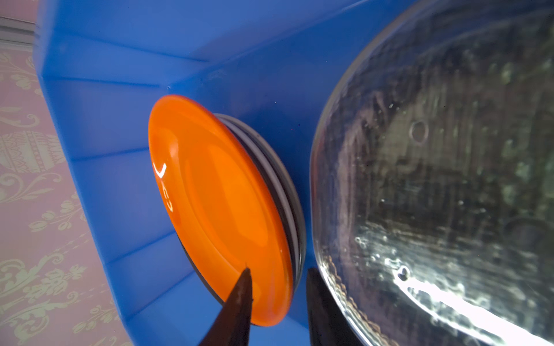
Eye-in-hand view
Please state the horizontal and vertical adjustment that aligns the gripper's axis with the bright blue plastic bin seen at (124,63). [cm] left 11.3 centimetres; up 9.0 centimetres
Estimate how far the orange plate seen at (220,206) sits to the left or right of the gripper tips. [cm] left 4.7 centimetres
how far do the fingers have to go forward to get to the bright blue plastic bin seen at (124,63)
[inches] 3.8 inches
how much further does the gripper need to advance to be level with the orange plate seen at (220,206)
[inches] 2.6 inches
